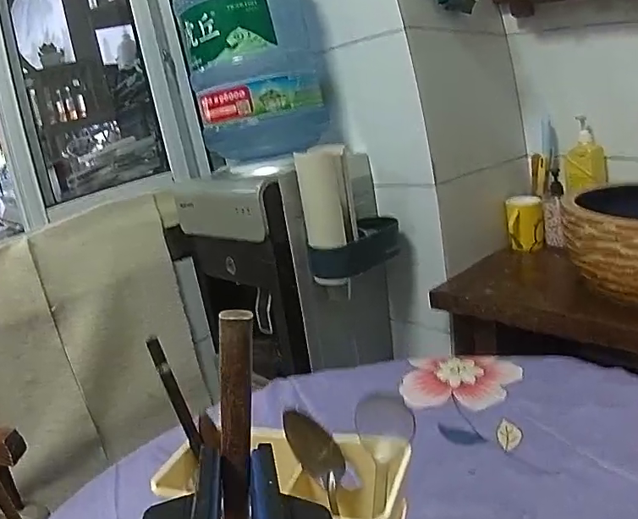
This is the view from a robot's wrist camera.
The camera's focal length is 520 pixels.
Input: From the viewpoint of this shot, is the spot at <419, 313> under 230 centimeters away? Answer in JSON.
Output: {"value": true}
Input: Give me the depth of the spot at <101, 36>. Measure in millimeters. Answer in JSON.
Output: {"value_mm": 1080}
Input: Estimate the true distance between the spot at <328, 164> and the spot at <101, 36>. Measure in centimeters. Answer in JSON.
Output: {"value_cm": 67.1}
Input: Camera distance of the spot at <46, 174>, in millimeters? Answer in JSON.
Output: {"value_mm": 993}
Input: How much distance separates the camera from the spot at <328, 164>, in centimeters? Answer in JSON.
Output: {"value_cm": 86.8}
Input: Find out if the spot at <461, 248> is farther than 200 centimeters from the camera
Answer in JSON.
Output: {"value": false}
